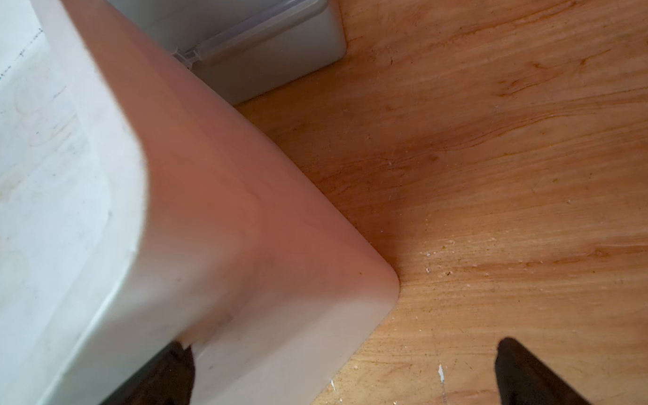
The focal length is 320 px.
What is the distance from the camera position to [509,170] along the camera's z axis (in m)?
0.300

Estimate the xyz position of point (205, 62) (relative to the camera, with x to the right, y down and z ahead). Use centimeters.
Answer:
(-14.3, -15.9, 38.2)

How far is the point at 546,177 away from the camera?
0.284 meters

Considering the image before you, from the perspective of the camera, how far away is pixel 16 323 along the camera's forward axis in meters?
0.141

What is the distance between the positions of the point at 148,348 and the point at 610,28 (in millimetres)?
441

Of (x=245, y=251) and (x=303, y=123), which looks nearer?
(x=245, y=251)

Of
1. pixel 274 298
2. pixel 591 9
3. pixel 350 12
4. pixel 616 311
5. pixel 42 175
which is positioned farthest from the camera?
pixel 350 12

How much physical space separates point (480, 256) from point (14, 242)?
32.3 centimetres

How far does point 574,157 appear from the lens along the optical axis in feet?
0.913

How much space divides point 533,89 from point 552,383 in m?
0.321

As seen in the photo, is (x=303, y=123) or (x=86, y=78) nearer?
(x=86, y=78)

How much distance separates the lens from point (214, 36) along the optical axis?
0.361 meters

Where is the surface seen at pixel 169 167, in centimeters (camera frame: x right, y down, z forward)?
(-4.0, -0.9, 8.5)

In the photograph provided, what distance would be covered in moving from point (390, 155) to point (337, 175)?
0.068 meters

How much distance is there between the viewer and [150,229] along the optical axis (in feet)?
0.258

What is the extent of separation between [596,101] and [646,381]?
0.719 ft

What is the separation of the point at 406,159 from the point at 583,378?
0.749ft

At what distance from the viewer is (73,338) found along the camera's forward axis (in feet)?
0.269

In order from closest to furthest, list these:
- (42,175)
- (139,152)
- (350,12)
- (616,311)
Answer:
(139,152)
(42,175)
(616,311)
(350,12)

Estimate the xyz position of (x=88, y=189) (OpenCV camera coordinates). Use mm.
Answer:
(-106, -6, 148)

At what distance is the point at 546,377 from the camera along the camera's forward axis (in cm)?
7.5

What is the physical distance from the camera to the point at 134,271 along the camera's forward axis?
7.8 centimetres

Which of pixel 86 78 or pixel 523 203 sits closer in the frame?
pixel 86 78
